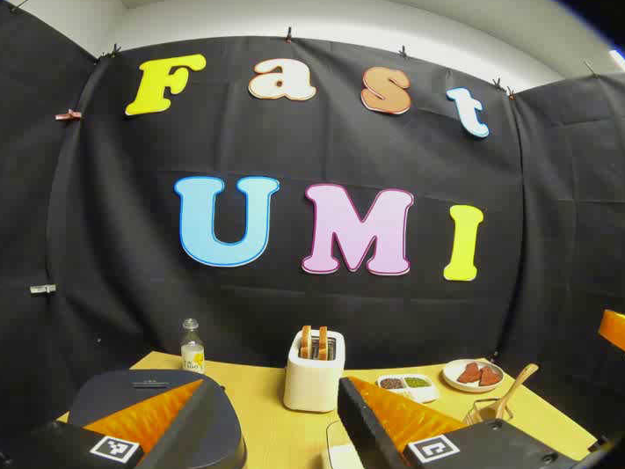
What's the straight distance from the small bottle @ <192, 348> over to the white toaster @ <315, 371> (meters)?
0.345 meters
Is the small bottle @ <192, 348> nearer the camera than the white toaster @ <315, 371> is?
No
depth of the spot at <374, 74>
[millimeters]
898 millimeters
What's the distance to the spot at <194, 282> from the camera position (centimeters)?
80.3 centimeters
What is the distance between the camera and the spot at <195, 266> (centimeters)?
80.9 centimeters
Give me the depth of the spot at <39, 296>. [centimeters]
59.1 centimeters
